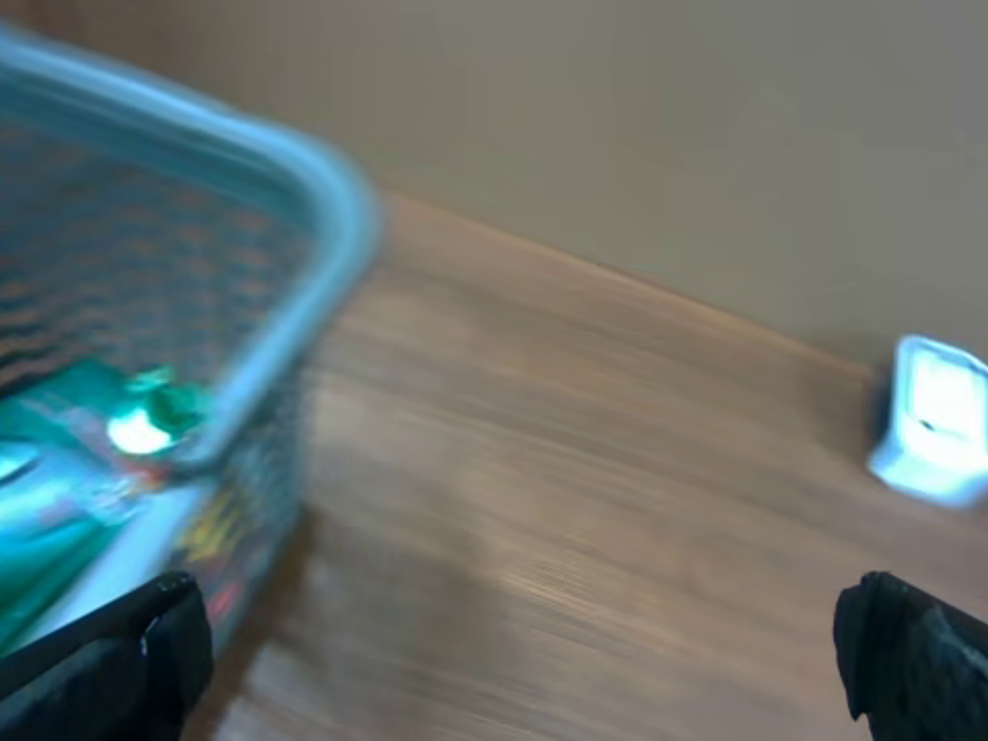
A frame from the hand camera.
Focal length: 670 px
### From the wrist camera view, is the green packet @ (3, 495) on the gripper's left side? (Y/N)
Y

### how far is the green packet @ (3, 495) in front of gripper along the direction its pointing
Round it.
approximately 23 centimetres

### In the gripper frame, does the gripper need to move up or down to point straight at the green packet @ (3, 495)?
down

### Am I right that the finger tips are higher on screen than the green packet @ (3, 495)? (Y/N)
N

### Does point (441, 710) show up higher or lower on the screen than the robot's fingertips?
lower

